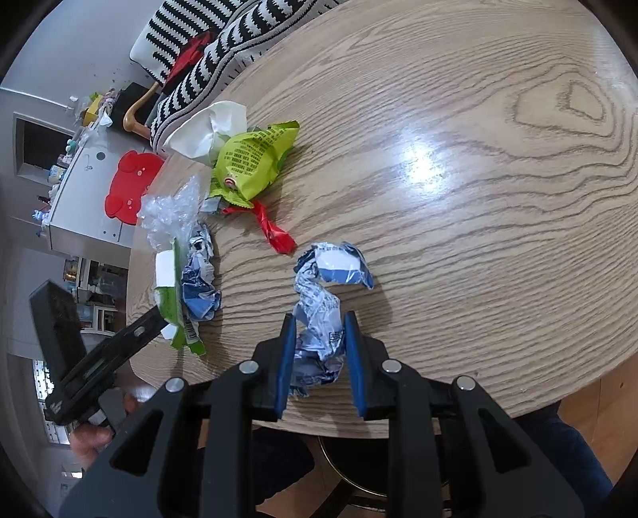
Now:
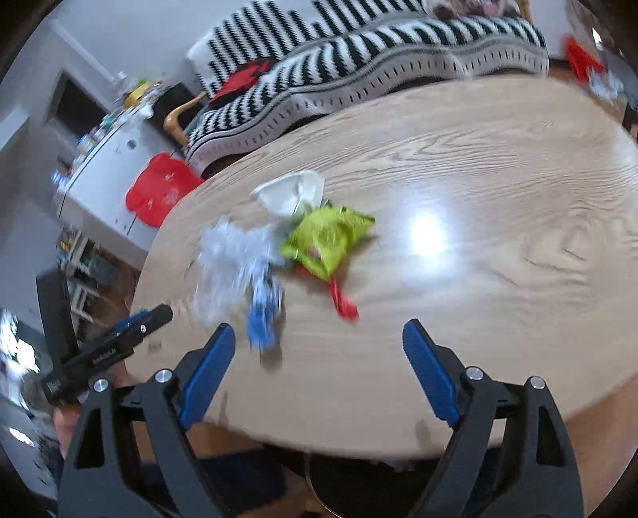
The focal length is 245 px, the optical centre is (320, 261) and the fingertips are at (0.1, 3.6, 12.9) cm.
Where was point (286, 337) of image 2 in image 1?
[225, 297]
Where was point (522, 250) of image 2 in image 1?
[505, 110]
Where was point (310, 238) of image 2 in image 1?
[225, 169]
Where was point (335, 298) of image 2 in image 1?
[265, 228]
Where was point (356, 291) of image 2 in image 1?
[290, 213]
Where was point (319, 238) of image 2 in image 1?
[232, 166]
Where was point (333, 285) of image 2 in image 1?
[261, 213]
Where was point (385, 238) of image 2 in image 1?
[318, 142]
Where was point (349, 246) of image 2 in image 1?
[276, 163]
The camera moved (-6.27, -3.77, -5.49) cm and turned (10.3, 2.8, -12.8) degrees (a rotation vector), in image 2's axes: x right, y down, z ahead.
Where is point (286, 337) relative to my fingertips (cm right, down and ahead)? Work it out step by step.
Match in image 1: (225, 297)
Lens distortion: small
Without the rotation = (225, 297) rotated by (-10.3, -2.8, 12.8) degrees = (196, 320)
Parallax in x = 196 - 286 = -90 px
Pixels from centre = 196 - 320 = -124 px
Depth = (focal length * move right - pixels from centre * move ahead) / parallax = (245 * (-6.27) - (-124) * (-5.49)) / (-90) = (-1536.15 - 680.76) / (-90) = -2216.91 / (-90) = 24.6 cm
Right of the camera ~ -3.6 cm
Down from the camera ~ 8.0 cm
Offset = (right, down, depth) - fingertips = (-3.6, 8.0, 24.6) - (0.1, 3.6, 12.9) = (-3.7, 4.4, 11.7) cm
Between the fingers? no
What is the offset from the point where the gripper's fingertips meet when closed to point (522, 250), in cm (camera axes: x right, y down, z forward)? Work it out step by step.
Match in image 1: (505, 110)
Lens distortion: too large to triangulate
Depth by eye ~ 17.2 cm
Right of the camera ~ 19.2 cm
Down from the camera ~ -1.1 cm
Offset = (right, down, depth) - fingertips = (19.2, -1.1, 17.2) - (0.1, 3.6, 12.9) = (19.1, -4.7, 4.3) cm
Between the fingers? no
